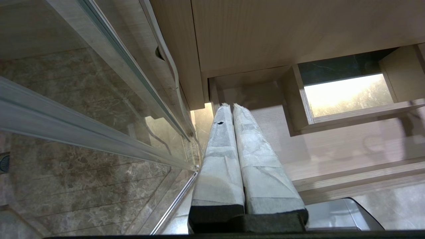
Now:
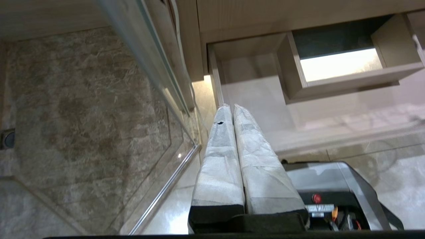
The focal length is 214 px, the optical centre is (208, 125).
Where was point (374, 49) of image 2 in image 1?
[381, 76]
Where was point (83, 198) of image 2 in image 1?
[80, 227]
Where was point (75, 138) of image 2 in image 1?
[71, 163]
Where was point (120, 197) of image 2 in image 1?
[118, 226]
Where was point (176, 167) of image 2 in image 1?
[176, 195]
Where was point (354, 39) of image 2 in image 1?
[361, 65]
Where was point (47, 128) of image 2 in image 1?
[43, 152]
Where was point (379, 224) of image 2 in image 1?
out of view
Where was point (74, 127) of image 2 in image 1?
[70, 151]
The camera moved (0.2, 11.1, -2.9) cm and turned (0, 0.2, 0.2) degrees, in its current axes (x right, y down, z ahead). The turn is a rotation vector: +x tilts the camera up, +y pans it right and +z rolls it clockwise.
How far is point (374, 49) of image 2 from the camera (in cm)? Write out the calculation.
Same point in image 1: (381, 76)
Lens distortion: too large to triangulate
Depth by eye ≈ 82.4 cm
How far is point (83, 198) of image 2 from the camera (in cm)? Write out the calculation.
Same point in image 1: (80, 227)
Lens distortion: small
Without the rotation = (80, 227) rotated by (0, -0.2, -0.2) degrees = (79, 228)
Shift in y = 228 - 198 = 30 px
Pixels from centre = 228 - 125 = 103 px
Depth = (focal length · move down - pixels from centre · move ahead) / shift = (214 · 11.1 - 103 · (-2.9)) / 30 = (2375.4 - (-298.7)) / 30 = 2674.1 / 30 = 89.1 cm
